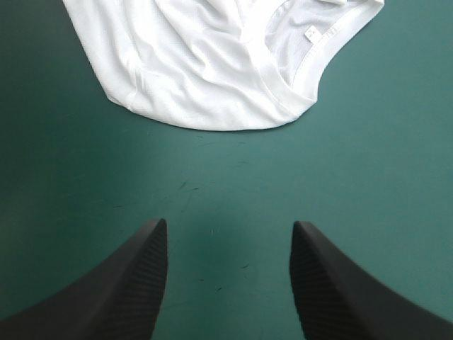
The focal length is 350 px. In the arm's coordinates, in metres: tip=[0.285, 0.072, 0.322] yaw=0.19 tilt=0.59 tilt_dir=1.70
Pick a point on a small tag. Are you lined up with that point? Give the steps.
Small tag: at (308, 32)
Going straight down, the gripper lands at: (215, 237)
Offset right in the image: about 0.100 m
Offset up in the image: about 0.231 m
Image right, in the arm's axes = (cos(yaw), sin(yaw)) = (cos(0.19), sin(0.19)) = (0.982, 0.189)
Image up, in the arm's axes = (-sin(yaw), cos(yaw)) = (-0.189, 0.982)
Move = offset right * image right + offset up * image up = 0.100 * (0.982, 0.189) + 0.231 * (-0.189, 0.982) = (0.055, 0.246) m
Goal = tip + move = (0.285, 0.072) + (0.055, 0.246) = (0.340, 0.318) m
Distance to move = sqrt(0.055^2 + 0.246^2) = 0.252 m
Lined up (within 0.02 m)? 0.252 >= 0.02, so no
